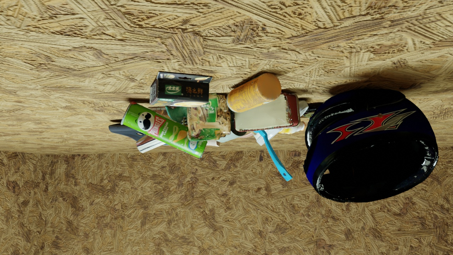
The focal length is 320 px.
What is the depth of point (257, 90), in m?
0.676
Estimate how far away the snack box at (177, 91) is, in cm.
70.5
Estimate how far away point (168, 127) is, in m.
0.859
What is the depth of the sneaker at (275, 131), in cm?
97.3
